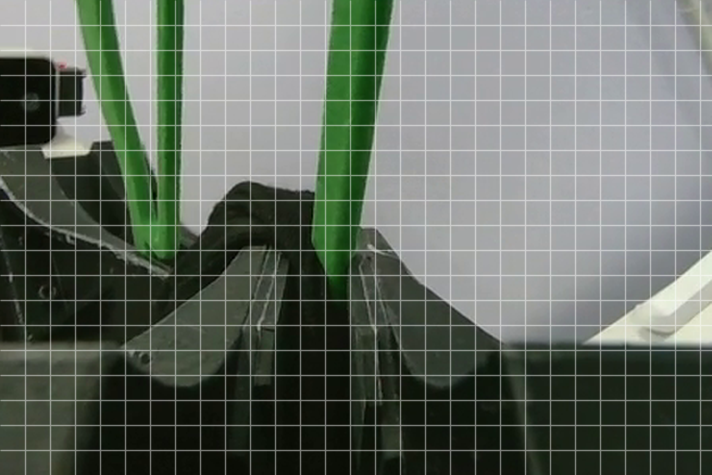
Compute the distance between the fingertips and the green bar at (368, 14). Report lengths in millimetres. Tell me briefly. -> 70 mm in a straight line.
